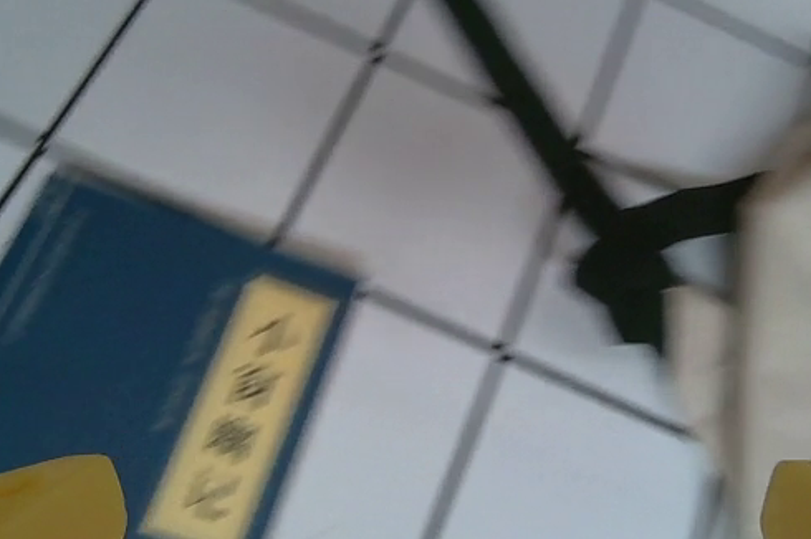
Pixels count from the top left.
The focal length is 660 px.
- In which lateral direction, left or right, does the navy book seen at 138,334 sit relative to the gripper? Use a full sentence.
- In this image, the navy book seen at 138,334 sits on the gripper's left.
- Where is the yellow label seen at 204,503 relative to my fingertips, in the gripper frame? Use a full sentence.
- The fingertips will meet the yellow label seen at 204,503 after a gripper-frame move of 3.2 in to the left, 4.0 in down and 3.6 in forward.
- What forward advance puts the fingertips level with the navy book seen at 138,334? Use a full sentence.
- Along the gripper's pointing direction, the navy book seen at 138,334 lies ahead of the fingertips by 4.9 in.
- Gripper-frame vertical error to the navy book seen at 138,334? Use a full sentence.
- The gripper's vertical error to the navy book seen at 138,334, expressed in its own frame, is 2.3 in down.
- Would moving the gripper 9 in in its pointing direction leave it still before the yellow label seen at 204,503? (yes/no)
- No.
